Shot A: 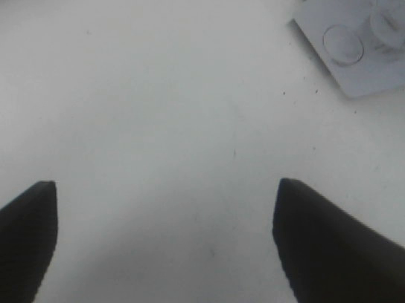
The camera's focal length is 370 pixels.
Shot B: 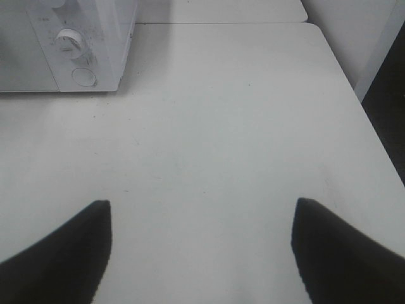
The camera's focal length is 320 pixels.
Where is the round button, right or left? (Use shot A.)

right

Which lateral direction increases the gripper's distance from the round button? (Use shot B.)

right

